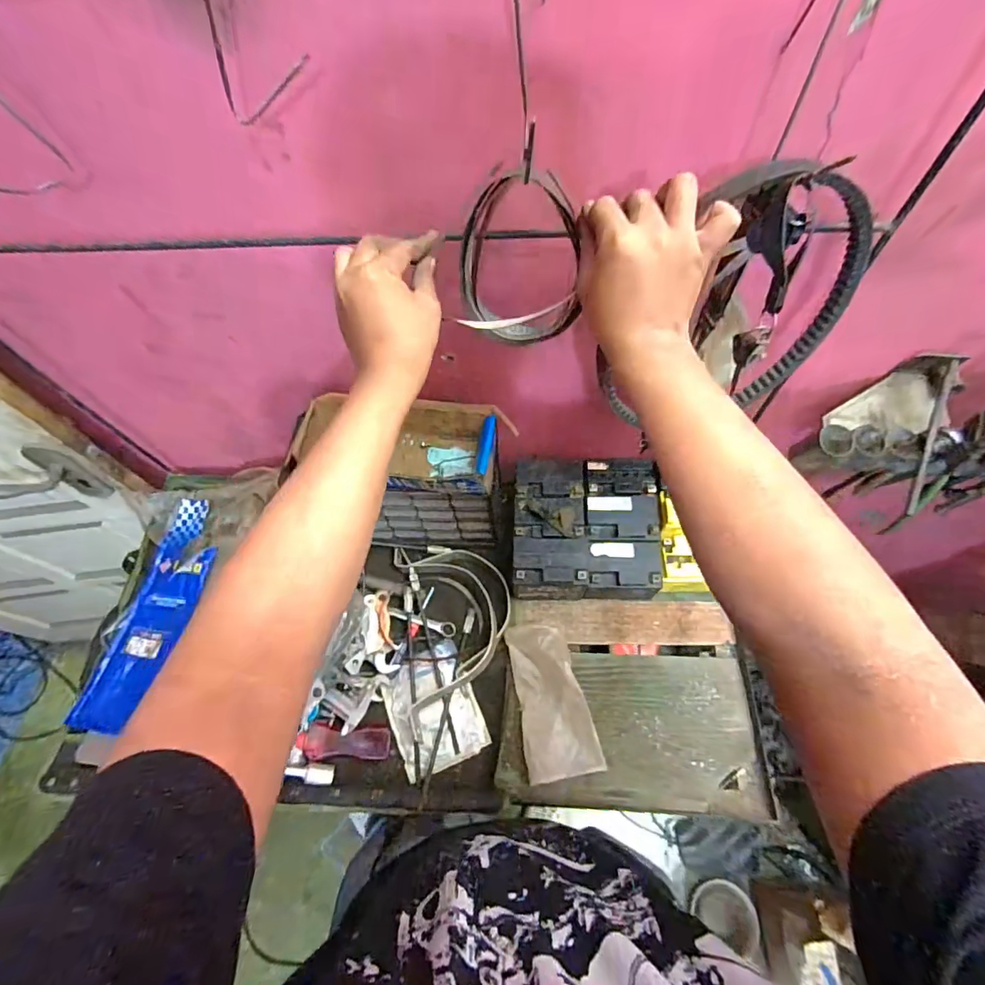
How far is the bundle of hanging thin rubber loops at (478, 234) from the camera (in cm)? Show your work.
Endpoints: (519, 170), (519, 346)
True size ~ 16.8 cm
Size in pixels = 346 - 170 = 176 px
Focal length ~ 490 px
Distance = focal length * true size / size in pixels = 490 * 16.8 / 176 = 46.8 cm
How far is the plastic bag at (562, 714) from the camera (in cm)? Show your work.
Endpoints: (538, 624), (568, 779)
True size ~ 22.8 cm
Size in pixels = sqrt((568 - 538)**2 + (779 - 624)**2) = 158 px
Distance = focal length * true size / size in pixels = 490 * 22.8 / 158 = 70.7 cm
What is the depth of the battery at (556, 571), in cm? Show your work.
Endpoints: (512, 571), (589, 571)
True size ~ 12.0 cm
Size in pixels = 589 - 512 = 77 px
Distance = focal length * true size / size in pixels = 490 * 12.0 / 77 = 76.4 cm
